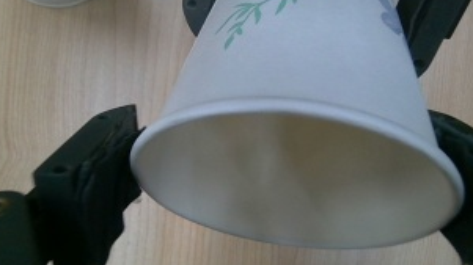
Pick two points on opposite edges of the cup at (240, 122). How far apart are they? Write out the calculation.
Physical span ~ 6.3 cm
Endpoints: (131, 165), (410, 58)
Apparent span = sqrt((410 - 131)**2 + (165 - 58)**2) = 299 px
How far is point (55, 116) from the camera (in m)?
0.209
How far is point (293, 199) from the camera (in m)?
0.097
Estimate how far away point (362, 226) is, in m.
0.087
